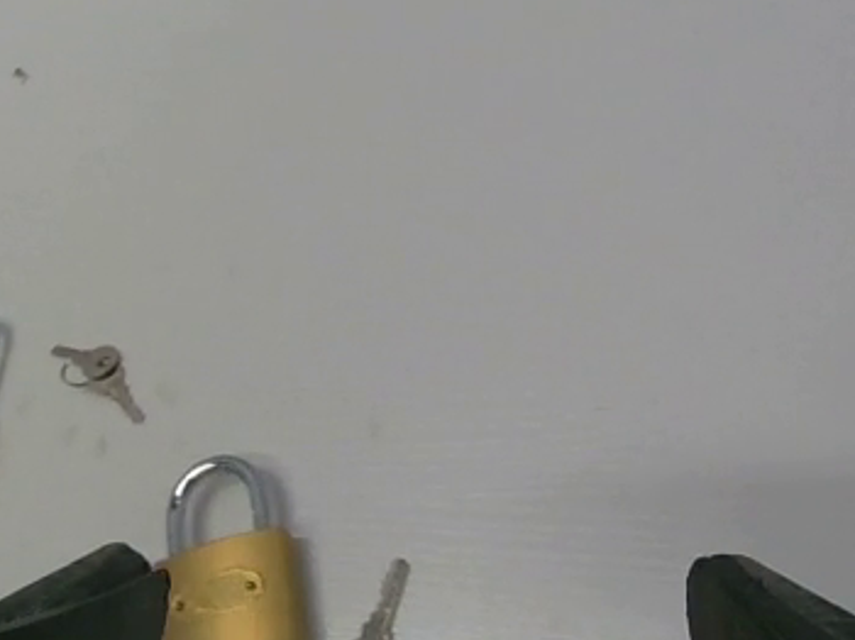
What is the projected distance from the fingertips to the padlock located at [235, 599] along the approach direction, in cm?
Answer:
approx. 7.8 cm
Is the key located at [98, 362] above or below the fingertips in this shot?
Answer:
above
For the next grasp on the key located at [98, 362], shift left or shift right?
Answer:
left
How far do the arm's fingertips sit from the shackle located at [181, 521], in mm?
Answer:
approx. 208 mm
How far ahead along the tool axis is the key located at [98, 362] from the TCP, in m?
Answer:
approx. 0.186 m
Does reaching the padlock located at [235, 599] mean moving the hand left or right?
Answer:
left
